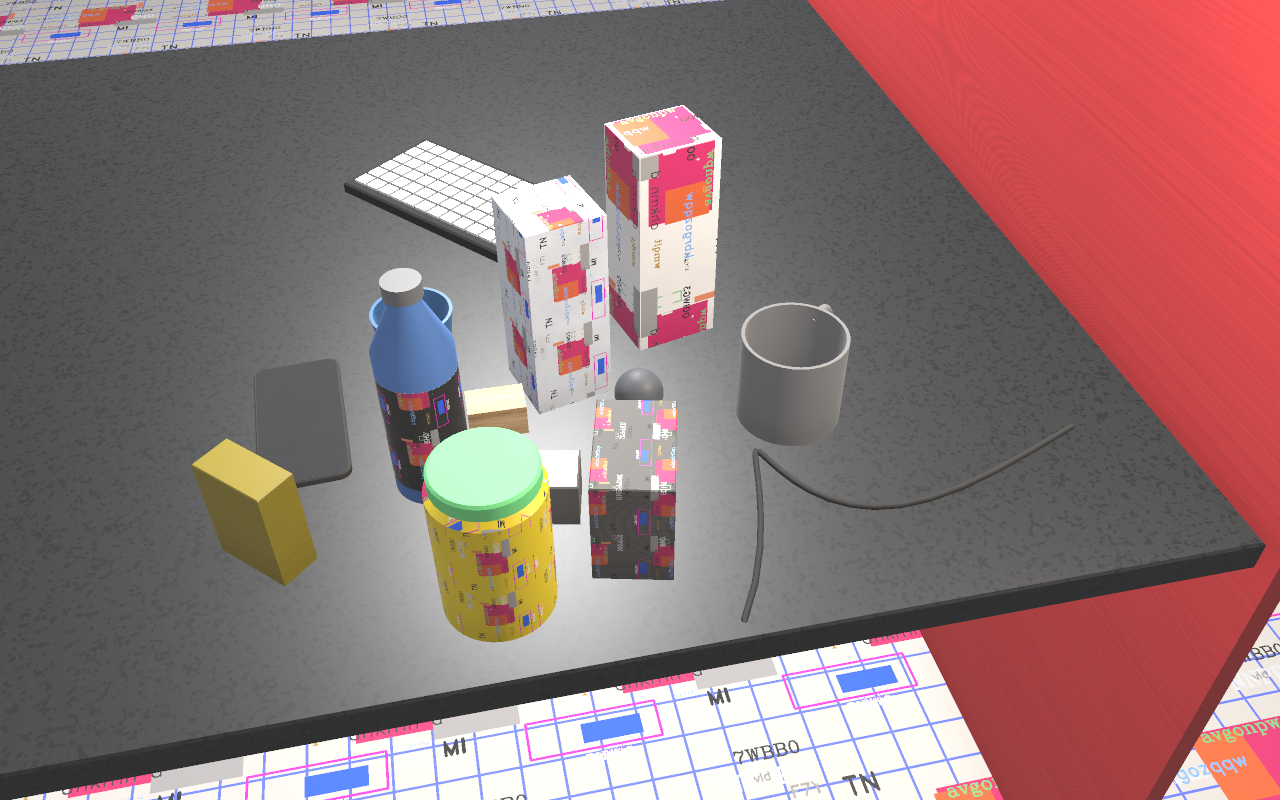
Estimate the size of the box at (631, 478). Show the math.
Actual size ≈ 13.3 cm
Opposite edges: (630, 578), (633, 400)
Size in the image = √((633 - 630)² + (578 - 400)²) = 178 px
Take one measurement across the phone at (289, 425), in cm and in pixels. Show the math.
Actual size ≈ 7.6 cm
Opposite edges: (255, 430), (345, 419)
Size in the image = √((345 - 255)² + (430 - 419)²) = 91 px
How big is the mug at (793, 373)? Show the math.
Actual size ≈ 12.4 cm
Opposite edges: (788, 445), (798, 303)
Size in the image = √((798 - 788)² + (445 - 303)²) = 142 px
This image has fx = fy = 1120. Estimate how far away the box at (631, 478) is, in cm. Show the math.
Depth = focal length × actual size / size in the image = 1120 × 13.3 / 178 = 83.7 cm
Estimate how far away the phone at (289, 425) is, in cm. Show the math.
Depth = focal length × actual size / size in the image = 1120 × 7.6 / 91 = 93.5 cm
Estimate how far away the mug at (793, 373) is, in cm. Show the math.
Depth = focal length × actual size / size in the image = 1120 × 12.4 / 142 = 97.8 cm
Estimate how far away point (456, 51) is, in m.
1.54
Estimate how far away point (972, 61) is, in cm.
123.7
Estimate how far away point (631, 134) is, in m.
0.94
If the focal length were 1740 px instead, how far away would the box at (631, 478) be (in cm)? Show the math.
Depth = focal length × actual size / size in the image = 1740 × 13.3 / 178 = 130.0 cm
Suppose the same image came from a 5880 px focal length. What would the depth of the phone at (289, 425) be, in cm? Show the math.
Depth = focal length × actual size / size in the image = 5880 × 7.6 / 91 = 491.1 cm
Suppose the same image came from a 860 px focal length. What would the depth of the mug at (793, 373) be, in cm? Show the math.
Depth = focal length × actual size / size in the image = 860 × 12.4 / 142 = 75.1 cm
